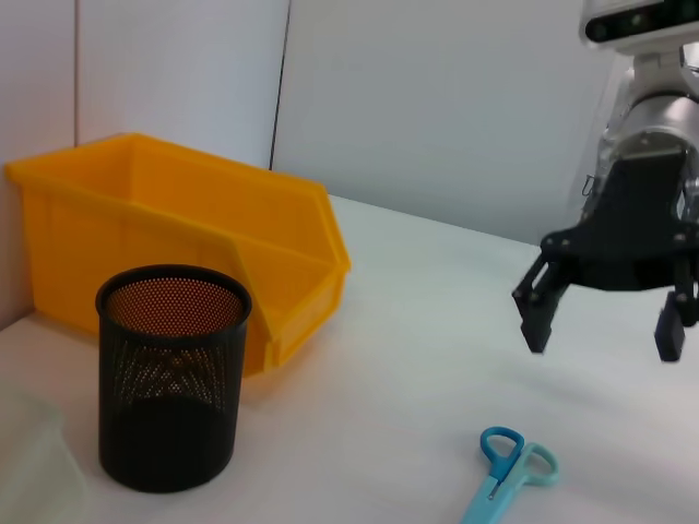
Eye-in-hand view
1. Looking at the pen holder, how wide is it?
About 7.5 cm.
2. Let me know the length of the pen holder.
12.8 cm, roughly.
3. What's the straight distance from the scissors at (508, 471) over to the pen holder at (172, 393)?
I get 21.8 cm.
